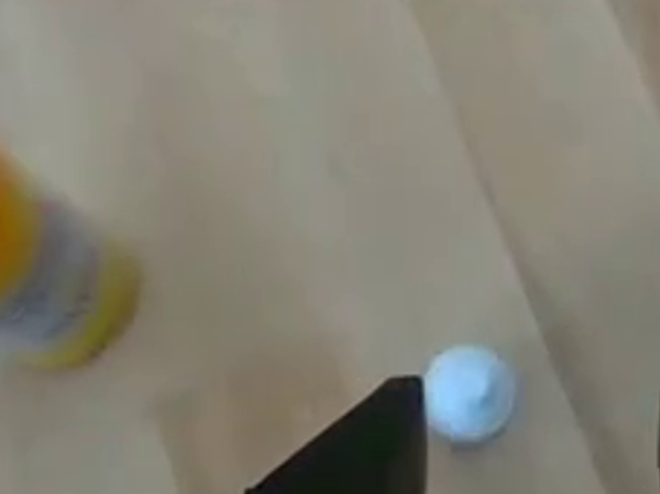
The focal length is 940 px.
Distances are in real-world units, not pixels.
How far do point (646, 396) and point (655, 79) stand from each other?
0.250 feet

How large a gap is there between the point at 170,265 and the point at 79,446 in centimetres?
4.4

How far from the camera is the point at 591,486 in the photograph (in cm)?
19.9

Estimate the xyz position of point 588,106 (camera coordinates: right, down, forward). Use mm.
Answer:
(62, -34, 219)

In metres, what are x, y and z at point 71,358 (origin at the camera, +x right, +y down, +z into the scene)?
(-0.055, 0.024, 0.211)

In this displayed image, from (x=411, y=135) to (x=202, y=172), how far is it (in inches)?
1.95

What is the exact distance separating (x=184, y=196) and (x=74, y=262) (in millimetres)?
46

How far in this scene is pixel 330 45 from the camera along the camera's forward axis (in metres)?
0.23

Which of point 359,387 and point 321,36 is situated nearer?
point 359,387

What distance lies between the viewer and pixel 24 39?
23.8 centimetres

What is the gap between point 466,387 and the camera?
0.18 m

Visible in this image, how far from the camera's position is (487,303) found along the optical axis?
21.1 cm

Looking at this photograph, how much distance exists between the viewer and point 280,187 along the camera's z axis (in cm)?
22.3

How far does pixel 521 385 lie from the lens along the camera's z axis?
206 mm

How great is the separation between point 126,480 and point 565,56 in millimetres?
140

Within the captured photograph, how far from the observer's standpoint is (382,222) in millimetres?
218

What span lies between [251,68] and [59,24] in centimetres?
4.8

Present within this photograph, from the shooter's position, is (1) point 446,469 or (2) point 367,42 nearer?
(1) point 446,469

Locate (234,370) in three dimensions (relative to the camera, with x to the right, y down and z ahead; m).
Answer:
(-0.020, 0.027, 0.214)

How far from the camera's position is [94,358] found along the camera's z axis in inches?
8.57
